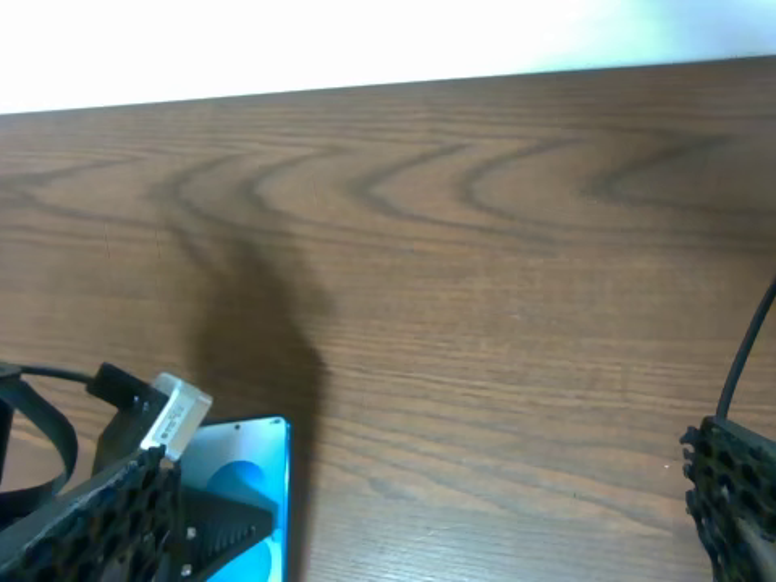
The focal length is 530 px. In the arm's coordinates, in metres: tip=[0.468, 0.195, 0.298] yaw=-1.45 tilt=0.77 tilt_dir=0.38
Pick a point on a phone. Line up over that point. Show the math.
Phone: pixel (236, 458)
Going straight down, the gripper lands at: (511, 465)
Error right in the image ~ -0.175 m
Error up in the image ~ 0.003 m
Image right, in the arm's axes = (cos(yaw), sin(yaw)) = (cos(-1.45), sin(-1.45)) = (0.121, -0.993)
Image up, in the arm's axes = (-sin(yaw), cos(yaw)) = (0.993, 0.121)
Move = error right * image right + error up * image up = -0.175 * (0.121, -0.993) + 0.003 * (0.993, 0.121) = (-0.018, 0.174) m
Target = tip + move = (0.468, 0.195) + (-0.018, 0.174) = (0.450, 0.369) m
Length of the move = sqrt((-0.018)**2 + 0.174**2) = 0.175 m
Lined up to begin with (within 0.02 m)? 0.175 >= 0.02, so no
